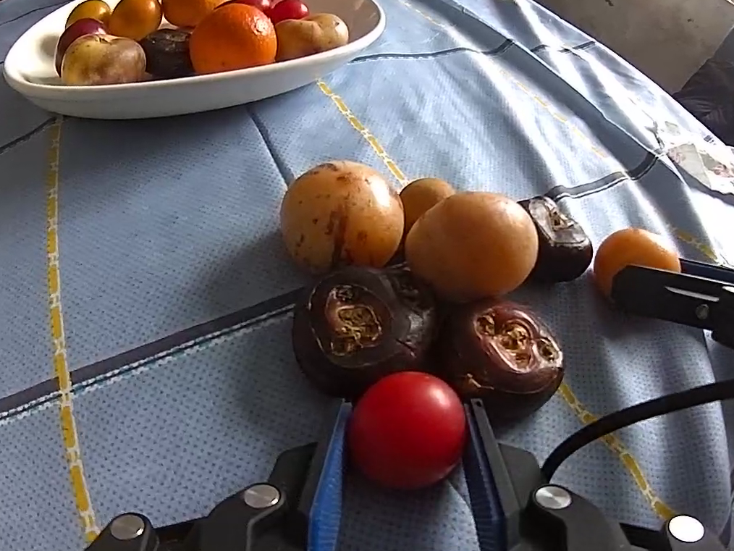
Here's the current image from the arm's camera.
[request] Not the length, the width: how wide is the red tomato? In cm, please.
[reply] 3.0
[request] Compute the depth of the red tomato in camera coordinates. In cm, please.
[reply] 10.5
